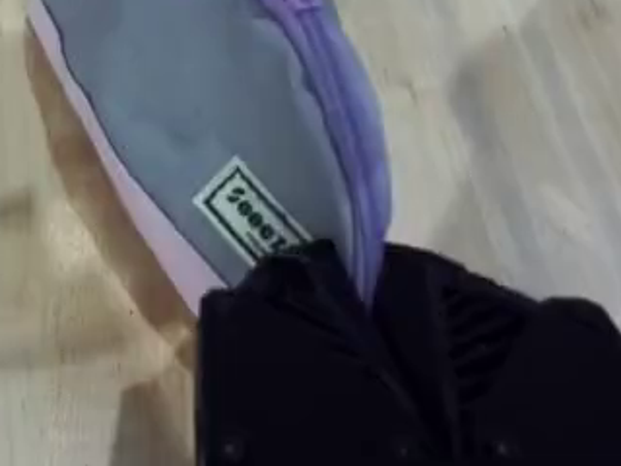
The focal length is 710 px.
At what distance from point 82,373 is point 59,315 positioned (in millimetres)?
22

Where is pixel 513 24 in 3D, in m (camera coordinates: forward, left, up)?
(0.387, -0.103, 0.108)

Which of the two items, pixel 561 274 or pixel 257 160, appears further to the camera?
pixel 561 274

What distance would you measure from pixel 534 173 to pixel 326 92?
18.0 cm

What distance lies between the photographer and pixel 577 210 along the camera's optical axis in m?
0.338

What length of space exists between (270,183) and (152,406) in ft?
0.303

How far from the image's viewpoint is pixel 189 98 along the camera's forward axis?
0.656 feet

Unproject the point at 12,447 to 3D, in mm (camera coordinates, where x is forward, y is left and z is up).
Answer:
(214, 94, -68)

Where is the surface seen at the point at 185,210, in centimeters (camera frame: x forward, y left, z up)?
(20.5, 3.7, 0.6)

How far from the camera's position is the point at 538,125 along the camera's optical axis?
357 mm

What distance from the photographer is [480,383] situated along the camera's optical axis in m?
0.143

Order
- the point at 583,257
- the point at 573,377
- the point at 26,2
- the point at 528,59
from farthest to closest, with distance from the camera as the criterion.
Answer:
the point at 528,59 > the point at 583,257 > the point at 26,2 > the point at 573,377

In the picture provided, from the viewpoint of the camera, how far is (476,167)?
0.332 meters

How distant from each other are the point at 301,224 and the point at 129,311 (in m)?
0.088

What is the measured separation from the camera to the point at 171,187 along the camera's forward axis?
20.5cm

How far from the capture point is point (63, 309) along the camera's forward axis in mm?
239

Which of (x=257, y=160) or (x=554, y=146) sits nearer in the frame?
(x=257, y=160)

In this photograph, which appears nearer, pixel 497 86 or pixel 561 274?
pixel 561 274

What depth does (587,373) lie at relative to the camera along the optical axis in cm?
14.5

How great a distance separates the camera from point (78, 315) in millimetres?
240

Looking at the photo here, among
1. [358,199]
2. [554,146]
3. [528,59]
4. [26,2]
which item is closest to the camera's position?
[358,199]

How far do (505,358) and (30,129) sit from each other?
0.657 ft
